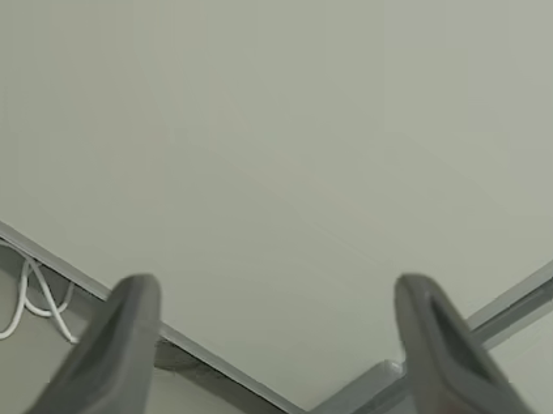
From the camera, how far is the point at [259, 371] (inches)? 35.6 in
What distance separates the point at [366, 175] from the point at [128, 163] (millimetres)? 270 mm
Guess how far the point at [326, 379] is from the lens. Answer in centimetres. 91.8 cm
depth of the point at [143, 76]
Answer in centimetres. 67.4 cm
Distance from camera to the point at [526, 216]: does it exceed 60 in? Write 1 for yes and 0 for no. 0
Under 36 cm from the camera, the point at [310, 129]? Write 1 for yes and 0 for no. 0
